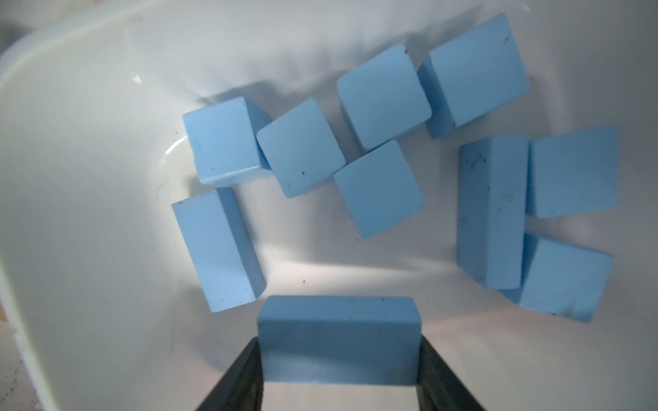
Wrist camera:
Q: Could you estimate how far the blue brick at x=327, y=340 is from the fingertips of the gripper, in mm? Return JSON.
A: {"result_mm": 14}
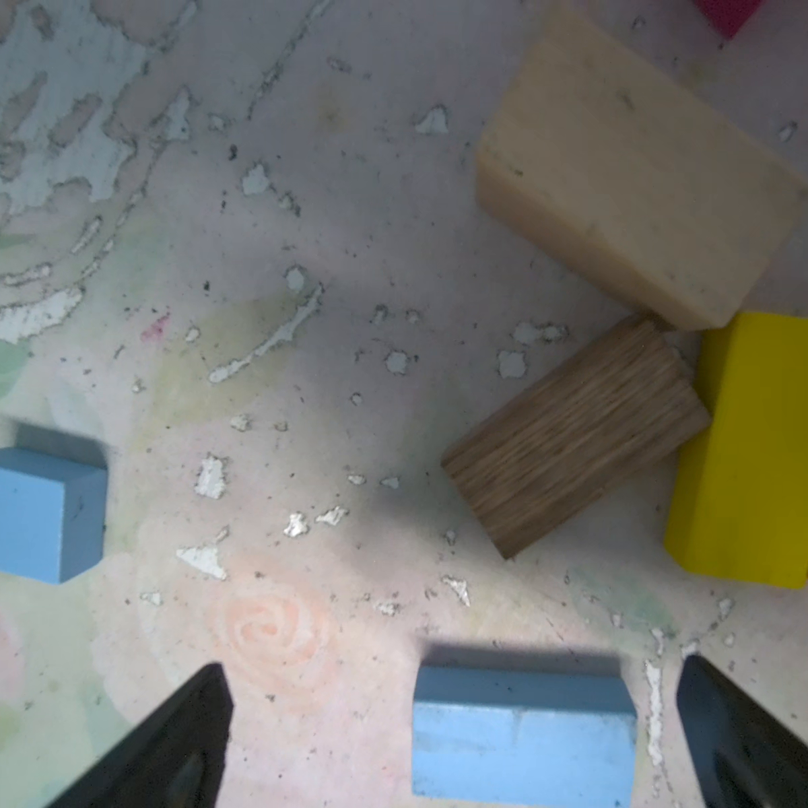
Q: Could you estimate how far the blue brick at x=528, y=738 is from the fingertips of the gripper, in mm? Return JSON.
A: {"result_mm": 45}
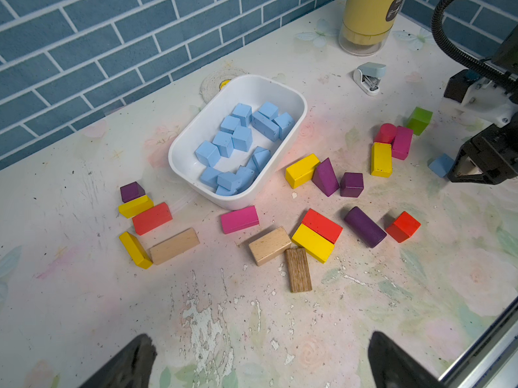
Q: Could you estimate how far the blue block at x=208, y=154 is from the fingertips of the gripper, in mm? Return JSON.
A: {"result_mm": 345}
